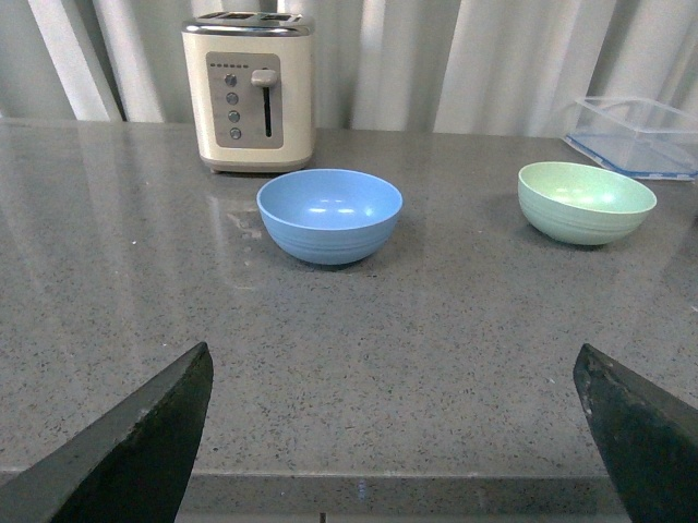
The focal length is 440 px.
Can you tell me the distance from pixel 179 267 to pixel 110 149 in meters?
0.384

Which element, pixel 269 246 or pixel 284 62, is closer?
pixel 269 246

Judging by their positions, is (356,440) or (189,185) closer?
(356,440)

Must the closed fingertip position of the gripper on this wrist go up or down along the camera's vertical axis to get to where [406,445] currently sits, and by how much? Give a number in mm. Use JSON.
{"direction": "down", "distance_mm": 80}

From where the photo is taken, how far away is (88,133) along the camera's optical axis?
28.55 inches

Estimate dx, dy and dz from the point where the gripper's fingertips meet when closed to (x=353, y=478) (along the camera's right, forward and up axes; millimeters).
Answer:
(-6, 130, -92)

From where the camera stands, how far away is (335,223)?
45.4 centimetres

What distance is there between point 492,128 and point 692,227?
39.8cm

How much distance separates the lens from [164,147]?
679 mm

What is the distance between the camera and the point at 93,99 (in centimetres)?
76.6

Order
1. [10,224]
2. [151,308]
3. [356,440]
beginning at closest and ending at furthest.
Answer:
[356,440] → [151,308] → [10,224]

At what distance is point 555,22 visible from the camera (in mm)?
708

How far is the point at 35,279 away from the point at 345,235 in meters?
0.270

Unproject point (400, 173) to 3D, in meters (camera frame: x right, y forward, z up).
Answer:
(0.074, 0.616, 0.133)

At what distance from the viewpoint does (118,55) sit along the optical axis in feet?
2.392

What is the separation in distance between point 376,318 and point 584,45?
26.39 inches

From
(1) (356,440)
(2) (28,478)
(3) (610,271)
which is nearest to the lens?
(2) (28,478)

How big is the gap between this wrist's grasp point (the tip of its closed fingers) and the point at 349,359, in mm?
207

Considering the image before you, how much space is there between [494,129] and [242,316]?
2.180 feet

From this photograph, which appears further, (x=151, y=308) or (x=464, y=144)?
(x=464, y=144)

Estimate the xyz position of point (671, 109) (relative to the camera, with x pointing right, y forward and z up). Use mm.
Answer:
(558, 745, 274)

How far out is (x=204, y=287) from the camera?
1.215ft

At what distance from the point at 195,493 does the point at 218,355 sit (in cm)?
9.2

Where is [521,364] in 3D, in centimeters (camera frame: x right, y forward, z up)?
(12.2, 30.6, -6.8)

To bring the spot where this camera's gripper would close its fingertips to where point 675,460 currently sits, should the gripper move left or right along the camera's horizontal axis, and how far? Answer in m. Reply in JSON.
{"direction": "right", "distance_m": 0.046}

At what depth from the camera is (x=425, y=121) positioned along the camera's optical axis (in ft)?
2.671

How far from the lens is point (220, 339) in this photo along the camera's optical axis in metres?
0.317
